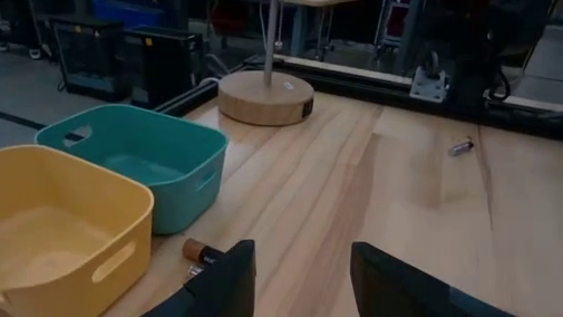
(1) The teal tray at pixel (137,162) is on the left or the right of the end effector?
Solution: Pretty sure it's left.
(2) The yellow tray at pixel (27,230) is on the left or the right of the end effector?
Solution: Pretty sure it's left.
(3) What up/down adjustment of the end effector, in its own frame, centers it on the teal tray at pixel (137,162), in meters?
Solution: You'd move 0.045 m down.
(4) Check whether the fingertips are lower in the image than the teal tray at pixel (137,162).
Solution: Yes.
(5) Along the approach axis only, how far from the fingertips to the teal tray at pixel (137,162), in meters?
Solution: Close to 0.276 m.
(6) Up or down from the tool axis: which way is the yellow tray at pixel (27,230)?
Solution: You'd move down.
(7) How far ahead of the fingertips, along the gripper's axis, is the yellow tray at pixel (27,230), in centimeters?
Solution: The yellow tray at pixel (27,230): 16.8 cm.
